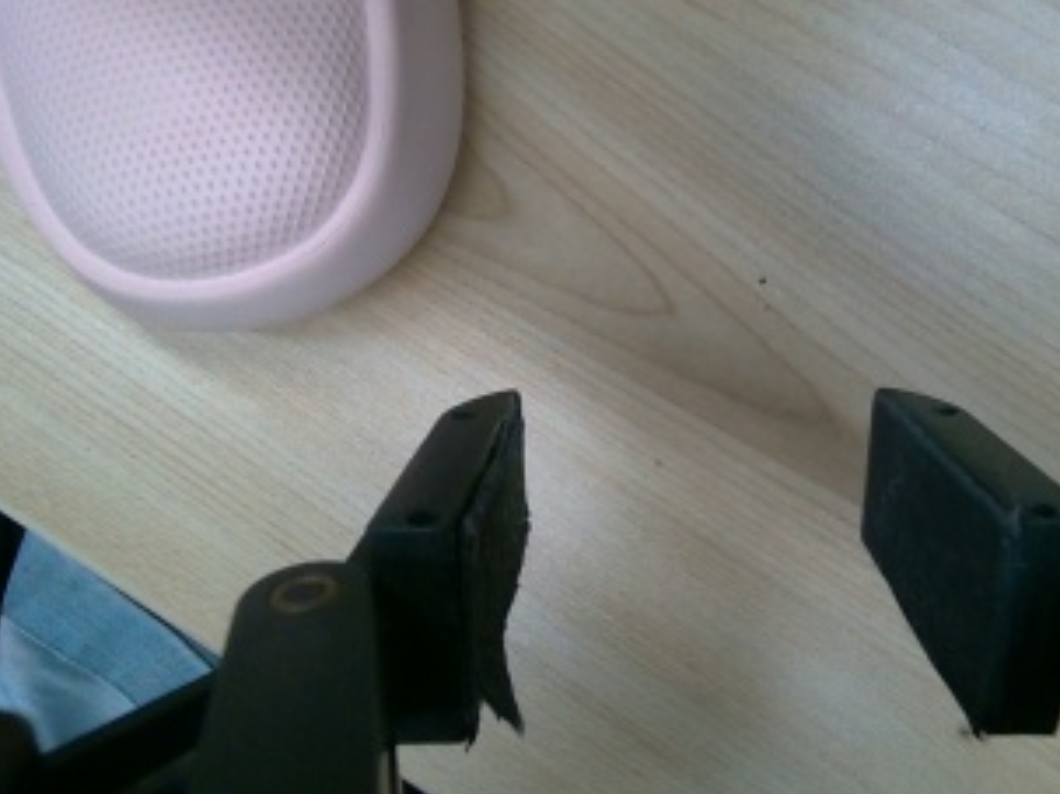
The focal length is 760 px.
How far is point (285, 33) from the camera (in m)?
0.128
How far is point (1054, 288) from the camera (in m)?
0.152
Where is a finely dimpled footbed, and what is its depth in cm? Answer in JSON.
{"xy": [190, 155], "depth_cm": 12.8}
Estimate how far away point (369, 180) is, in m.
0.134
